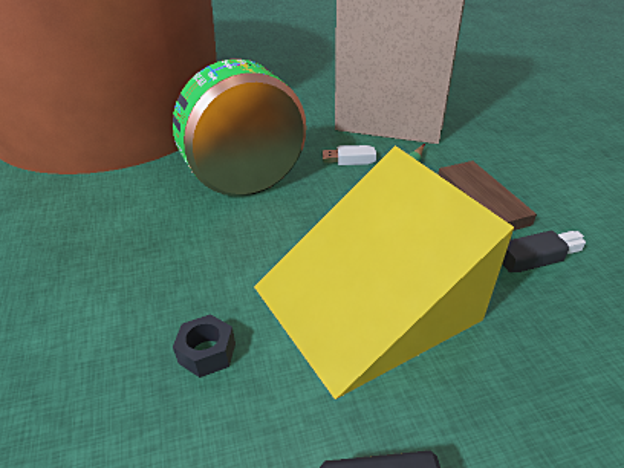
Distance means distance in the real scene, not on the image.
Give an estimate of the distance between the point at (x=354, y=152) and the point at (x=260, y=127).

87 mm.

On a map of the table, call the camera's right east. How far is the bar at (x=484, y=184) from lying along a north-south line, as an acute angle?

19°.

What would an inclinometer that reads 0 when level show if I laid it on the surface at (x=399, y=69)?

90°.

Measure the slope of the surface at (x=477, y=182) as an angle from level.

0°.

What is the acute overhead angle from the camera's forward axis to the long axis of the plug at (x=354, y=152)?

88°.

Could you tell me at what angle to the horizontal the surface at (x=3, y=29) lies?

88°.

